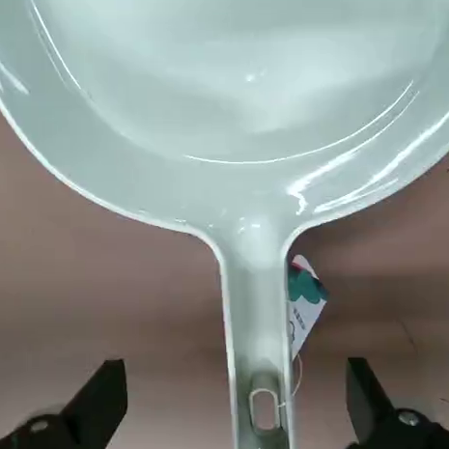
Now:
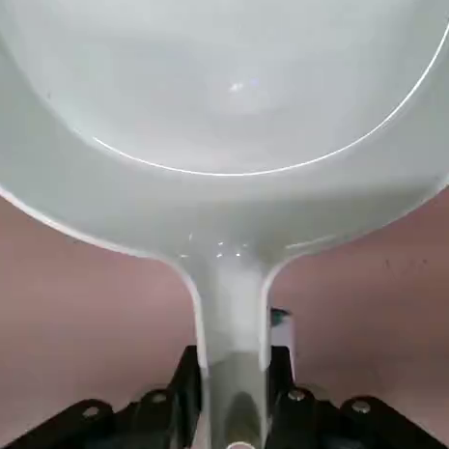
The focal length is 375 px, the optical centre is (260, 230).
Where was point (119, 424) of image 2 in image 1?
on the gripper
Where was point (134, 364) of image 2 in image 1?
[95, 296]
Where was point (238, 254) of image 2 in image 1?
moved
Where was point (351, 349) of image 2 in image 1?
[378, 288]
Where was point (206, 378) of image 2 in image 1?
moved
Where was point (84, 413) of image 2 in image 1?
on the gripper
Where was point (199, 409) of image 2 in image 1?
on the gripper
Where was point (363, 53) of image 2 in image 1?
out of view
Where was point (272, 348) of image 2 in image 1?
on the gripper
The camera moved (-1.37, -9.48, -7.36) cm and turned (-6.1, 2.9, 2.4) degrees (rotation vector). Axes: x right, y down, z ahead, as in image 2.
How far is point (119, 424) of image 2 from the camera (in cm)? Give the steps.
In image 1: it moves with the camera, so can't triangulate
Depth ≈ 10.0 cm
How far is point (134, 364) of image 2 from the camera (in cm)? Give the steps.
In image 1: (95, 296)
Lens distortion: small
Corrected for the turn = (95, 296) rotated by (6.1, -2.9, -2.4) degrees = (76, 264)
Disparity in y = 264 - 364 = -100 px
Pixels from centre = 264 - 230 = 34 px
Depth = (focal length * move down - pixels from centre * move ahead) / disparity = (375 * (-9.48) - 34 * (-7.36)) / (-100) = (-3555 - (-250.24)) / (-100) = -3304.76 / (-100) = 33.0 cm
